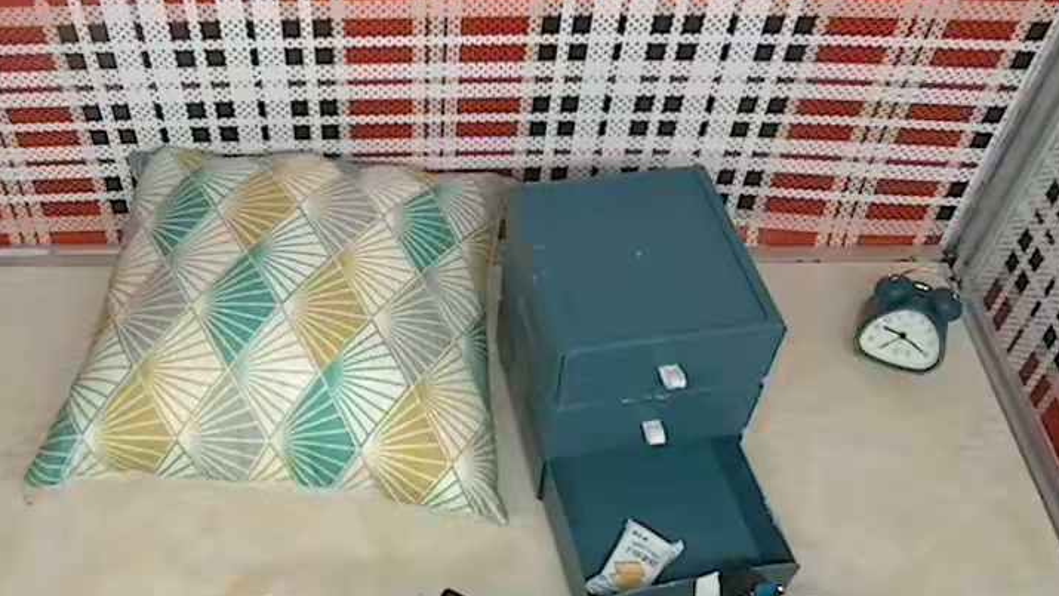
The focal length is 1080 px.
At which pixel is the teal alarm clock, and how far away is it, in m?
(905, 322), 1.098 m
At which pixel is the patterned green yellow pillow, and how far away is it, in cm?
(280, 322), 96.2 cm
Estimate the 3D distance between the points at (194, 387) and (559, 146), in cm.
51.0
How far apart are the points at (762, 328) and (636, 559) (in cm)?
23.9
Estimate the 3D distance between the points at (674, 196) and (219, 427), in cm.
45.4
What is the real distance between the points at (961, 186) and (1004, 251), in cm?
8.9
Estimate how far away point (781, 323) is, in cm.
87.9
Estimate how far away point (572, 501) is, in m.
0.95
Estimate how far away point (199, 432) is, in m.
0.94
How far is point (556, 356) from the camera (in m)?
0.86
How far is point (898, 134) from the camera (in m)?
1.18
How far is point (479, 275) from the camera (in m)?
1.09
